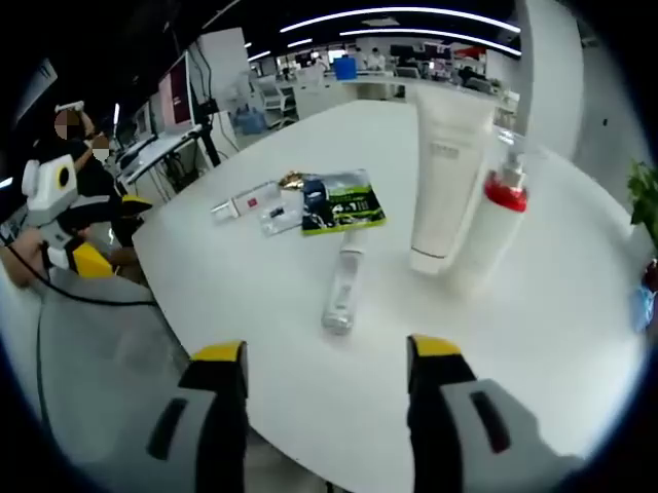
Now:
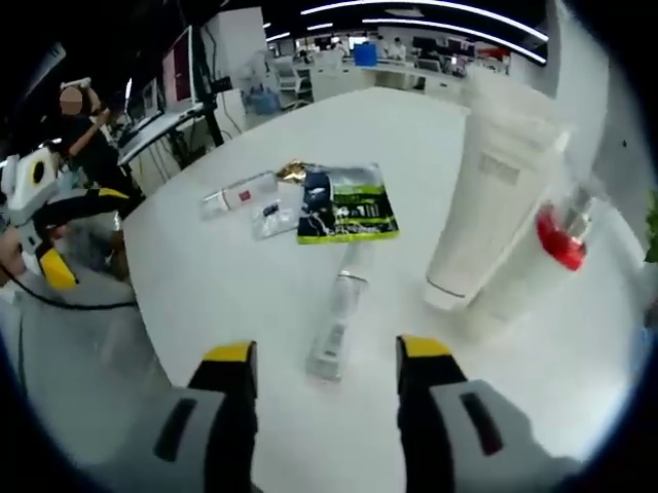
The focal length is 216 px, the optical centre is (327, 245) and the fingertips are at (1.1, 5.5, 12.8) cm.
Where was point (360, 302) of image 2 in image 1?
[360, 275]
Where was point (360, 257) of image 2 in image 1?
[356, 241]
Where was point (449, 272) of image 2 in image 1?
[427, 236]
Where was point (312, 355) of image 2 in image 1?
[325, 314]
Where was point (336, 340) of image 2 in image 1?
[344, 297]
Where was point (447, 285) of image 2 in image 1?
[427, 248]
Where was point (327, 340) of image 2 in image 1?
[336, 300]
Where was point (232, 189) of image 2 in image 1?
[239, 198]
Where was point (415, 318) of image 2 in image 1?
[408, 285]
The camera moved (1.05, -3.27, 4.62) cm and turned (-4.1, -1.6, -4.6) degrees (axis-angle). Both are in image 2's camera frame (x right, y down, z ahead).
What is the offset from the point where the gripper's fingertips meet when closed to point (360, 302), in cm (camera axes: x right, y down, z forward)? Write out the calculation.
Match in image 1: (360, 275)
Lens distortion: small
Corrected for the turn = (360, 275) rotated by (4.1, 1.6, 4.6) degrees = (364, 262)
Disparity in y = 262 - 302 = -40 px
Pixels from centre = 262 - 245 = 17 px
Depth = (focal length · move down - pixels from centre · move ahead) / disparity = (216 · (-3.27) - 17 · 4.62) / (-40) = (-706.32 - 78.54) / (-40) = -784.86 / (-40) = 19.6 cm
Right of the camera ≈ 3.1 cm
Down from the camera ≈ 5.4 cm
Offset = (right, down, depth) - fingertips = (3.1, 5.4, 19.6) - (1.1, 5.5, 12.8) = (2.0, -0.1, 6.8) cm
Between the fingers? no
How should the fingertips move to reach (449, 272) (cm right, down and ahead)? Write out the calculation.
Match in image 1: (427, 236)
Lens distortion: too large to triangulate
Estimated depth ≈ 13.5 cm
Right of the camera ≈ 8.7 cm
Down from the camera ≈ 2.0 cm
Offset = (right, down, depth) - fingertips = (8.7, 2.0, 13.5) - (1.1, 5.5, 12.8) = (7.6, -3.5, 0.7) cm
Between the fingers? no
